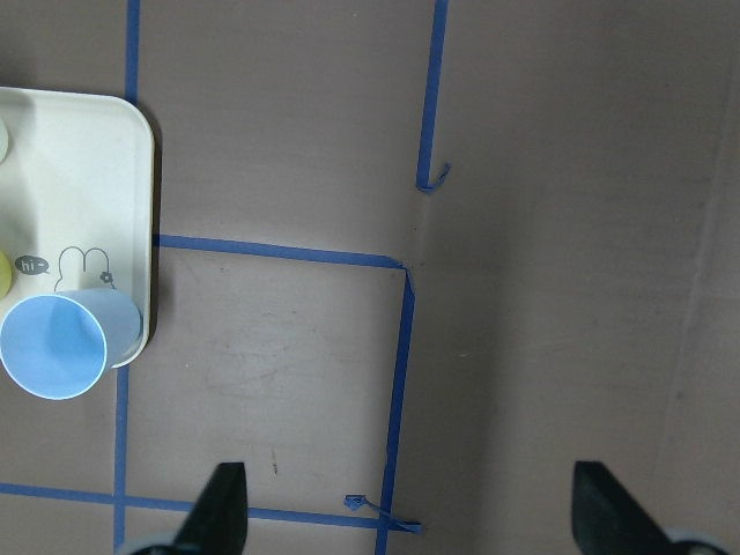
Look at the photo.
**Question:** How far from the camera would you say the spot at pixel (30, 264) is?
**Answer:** 0.452 metres.

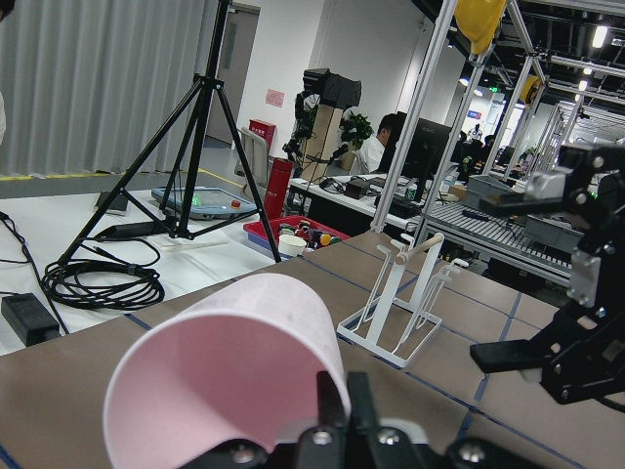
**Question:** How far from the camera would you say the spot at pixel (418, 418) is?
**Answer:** 0.627 metres.

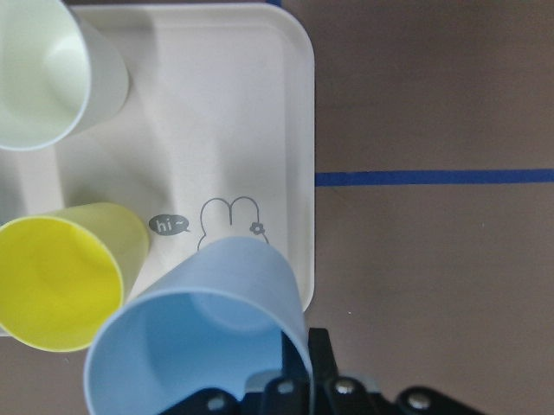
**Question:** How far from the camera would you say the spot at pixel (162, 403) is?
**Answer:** 0.166 metres.

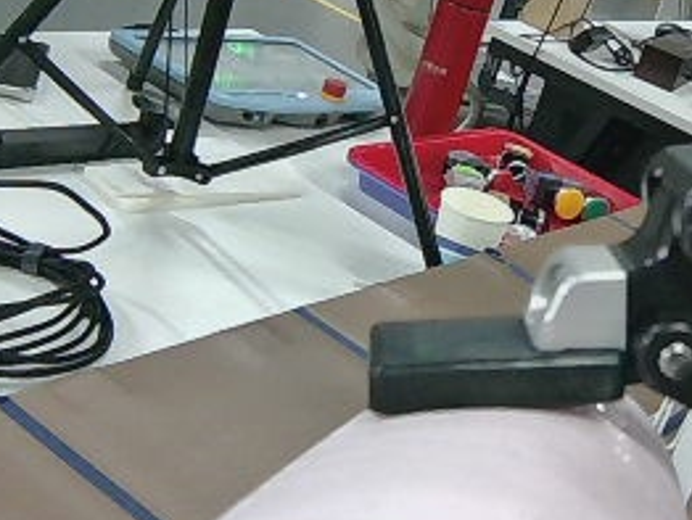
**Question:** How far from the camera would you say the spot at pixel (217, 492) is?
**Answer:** 0.689 metres.

